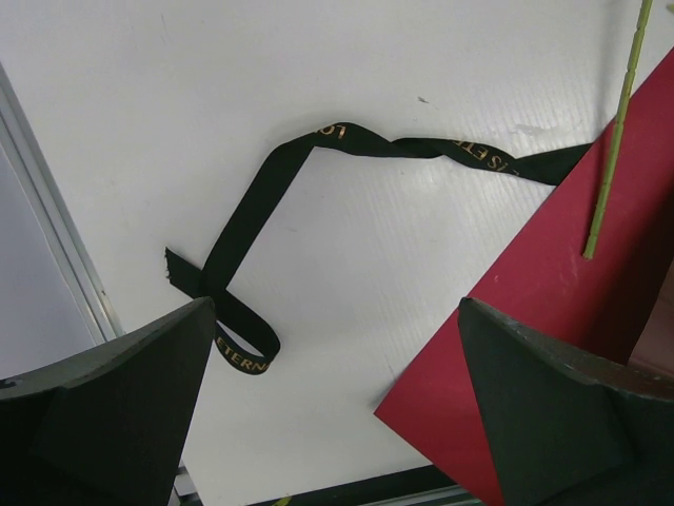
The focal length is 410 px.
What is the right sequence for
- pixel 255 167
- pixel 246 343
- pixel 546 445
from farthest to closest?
pixel 246 343 → pixel 255 167 → pixel 546 445

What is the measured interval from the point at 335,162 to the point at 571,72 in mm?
165

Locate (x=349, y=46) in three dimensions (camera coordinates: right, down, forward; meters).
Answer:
(0.007, -0.145, 0.281)

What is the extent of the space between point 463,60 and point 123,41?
0.806 feet

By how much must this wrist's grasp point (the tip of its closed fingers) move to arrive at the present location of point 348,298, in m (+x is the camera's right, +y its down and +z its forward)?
(0.009, 0.013, 0.168)

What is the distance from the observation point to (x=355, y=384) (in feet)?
1.086

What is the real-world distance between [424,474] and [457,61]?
317mm

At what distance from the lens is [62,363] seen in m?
0.088

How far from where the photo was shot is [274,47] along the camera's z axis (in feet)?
0.944

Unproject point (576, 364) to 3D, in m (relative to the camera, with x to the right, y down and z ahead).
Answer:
(0.049, 0.021, 0.084)

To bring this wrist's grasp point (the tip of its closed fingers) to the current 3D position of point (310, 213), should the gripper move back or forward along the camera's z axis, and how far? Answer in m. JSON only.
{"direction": "forward", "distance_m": 0.159}

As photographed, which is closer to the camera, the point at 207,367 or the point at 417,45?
the point at 417,45

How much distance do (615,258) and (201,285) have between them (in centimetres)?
30.6

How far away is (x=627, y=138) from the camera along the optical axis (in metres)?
0.268

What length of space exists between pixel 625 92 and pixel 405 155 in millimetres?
140

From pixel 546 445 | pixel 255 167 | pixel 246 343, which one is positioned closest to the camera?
pixel 546 445

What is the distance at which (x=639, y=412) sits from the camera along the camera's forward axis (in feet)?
0.192

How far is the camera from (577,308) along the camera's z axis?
0.294 m

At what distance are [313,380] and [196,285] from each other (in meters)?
0.121

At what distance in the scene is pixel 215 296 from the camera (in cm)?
33.0

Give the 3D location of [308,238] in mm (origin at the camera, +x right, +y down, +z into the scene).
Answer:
(-23, -16, 312)

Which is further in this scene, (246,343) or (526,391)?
(246,343)

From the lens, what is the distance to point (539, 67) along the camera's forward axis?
26.7 cm

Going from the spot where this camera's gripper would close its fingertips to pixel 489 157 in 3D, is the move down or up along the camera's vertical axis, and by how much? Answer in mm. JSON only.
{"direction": "up", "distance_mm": 85}

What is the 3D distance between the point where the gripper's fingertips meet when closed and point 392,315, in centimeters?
17.3

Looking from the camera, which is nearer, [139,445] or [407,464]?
[139,445]

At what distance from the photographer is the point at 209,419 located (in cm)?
35.7
